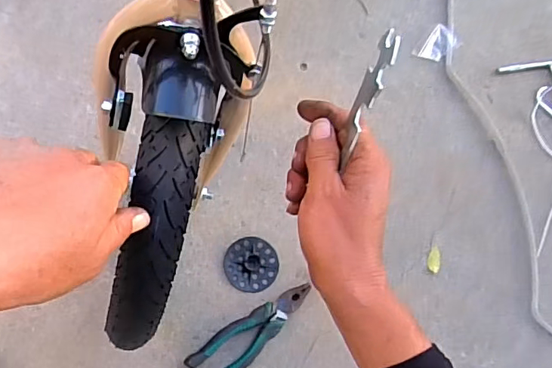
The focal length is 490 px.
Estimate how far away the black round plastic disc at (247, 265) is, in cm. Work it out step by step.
Edge pixels: (250, 236), (250, 293)
True size ≈ 7.9 cm
Size in the image = 293 − 236 = 57 px
Distance = focal length × true size ÷ size in the image = 490 × 7.9 ÷ 57 = 67.9 cm
